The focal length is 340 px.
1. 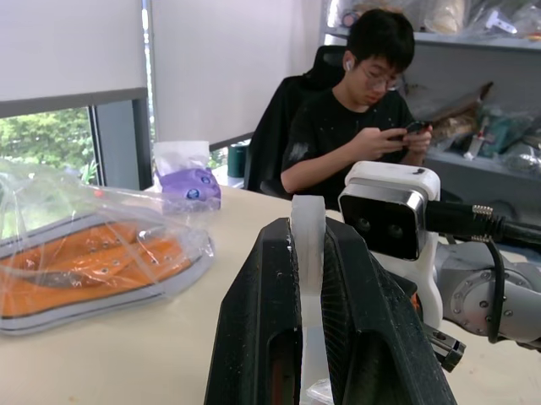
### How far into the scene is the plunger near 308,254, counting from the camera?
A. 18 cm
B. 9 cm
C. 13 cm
B

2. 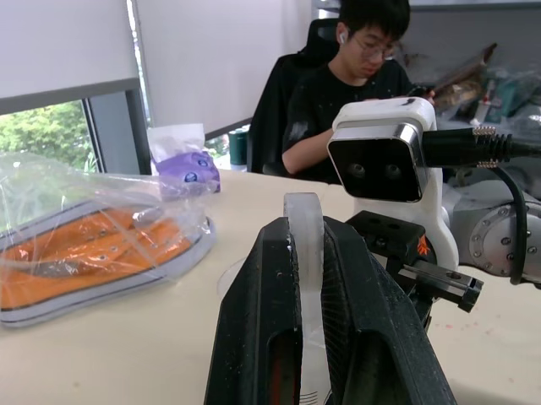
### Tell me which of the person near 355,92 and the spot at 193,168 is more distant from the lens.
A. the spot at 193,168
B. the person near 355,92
B

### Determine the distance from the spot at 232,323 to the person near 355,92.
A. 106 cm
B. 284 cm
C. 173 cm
A

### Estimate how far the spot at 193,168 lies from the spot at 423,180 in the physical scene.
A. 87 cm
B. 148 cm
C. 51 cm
C

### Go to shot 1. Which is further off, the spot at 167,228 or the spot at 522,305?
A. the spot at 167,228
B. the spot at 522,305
A

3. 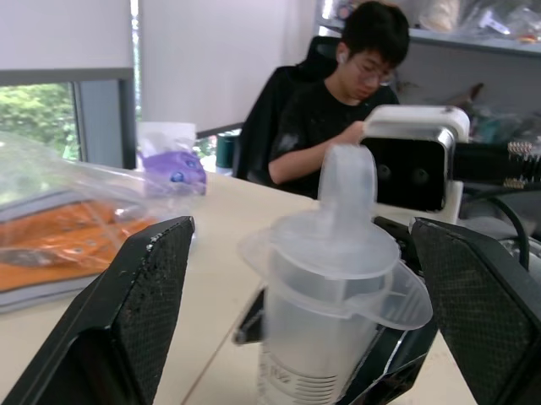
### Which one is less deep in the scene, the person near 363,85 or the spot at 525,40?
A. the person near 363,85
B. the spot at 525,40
A

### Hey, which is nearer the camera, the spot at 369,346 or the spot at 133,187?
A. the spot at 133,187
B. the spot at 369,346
B

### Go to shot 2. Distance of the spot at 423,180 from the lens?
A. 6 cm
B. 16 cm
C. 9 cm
B

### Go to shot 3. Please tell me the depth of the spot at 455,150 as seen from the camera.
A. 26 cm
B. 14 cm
B

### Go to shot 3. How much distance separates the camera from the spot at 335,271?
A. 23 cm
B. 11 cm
B

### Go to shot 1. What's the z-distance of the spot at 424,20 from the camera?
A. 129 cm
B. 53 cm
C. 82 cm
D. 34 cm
A

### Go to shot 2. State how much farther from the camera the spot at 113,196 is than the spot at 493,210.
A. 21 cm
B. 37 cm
A

